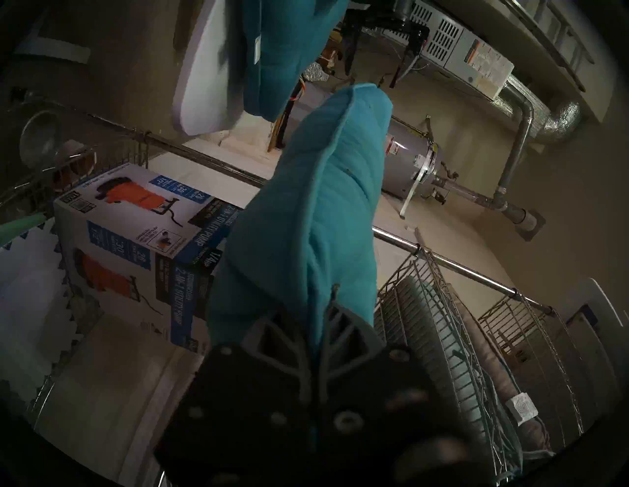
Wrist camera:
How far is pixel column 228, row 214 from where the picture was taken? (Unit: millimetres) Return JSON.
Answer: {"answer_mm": 459}
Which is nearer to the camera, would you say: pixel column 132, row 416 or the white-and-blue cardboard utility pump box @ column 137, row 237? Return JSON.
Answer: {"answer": "white-and-blue cardboard utility pump box @ column 137, row 237"}
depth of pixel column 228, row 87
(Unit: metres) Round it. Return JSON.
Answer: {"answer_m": 0.41}
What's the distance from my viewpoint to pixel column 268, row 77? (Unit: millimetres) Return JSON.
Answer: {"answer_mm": 394}
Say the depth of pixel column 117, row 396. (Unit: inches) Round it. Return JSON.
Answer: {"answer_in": 19}
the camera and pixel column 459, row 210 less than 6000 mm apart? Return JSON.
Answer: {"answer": true}
